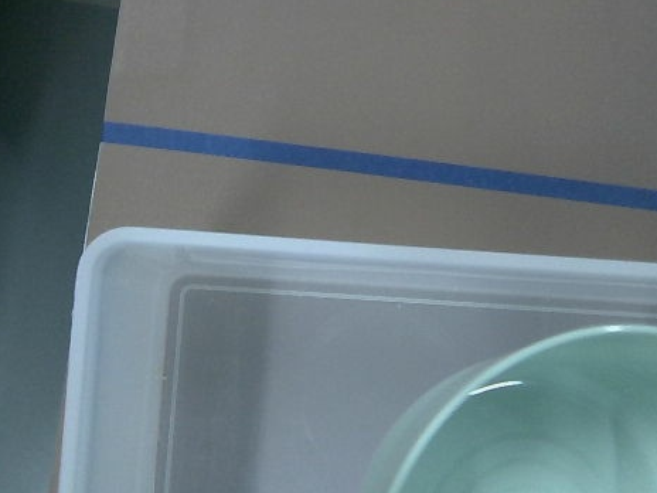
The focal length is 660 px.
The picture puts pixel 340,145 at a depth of 30.5 centimeters.
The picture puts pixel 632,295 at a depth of 30.8 centimeters.
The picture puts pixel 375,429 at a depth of 29.6 centimeters.
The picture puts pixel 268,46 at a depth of 30.6 centimeters.
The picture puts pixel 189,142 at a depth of 29.9 centimeters.
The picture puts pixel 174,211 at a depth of 29.7 centimeters.
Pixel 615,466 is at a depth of 22.7 centimeters.
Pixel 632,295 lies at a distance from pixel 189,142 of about 21.5 centimeters.
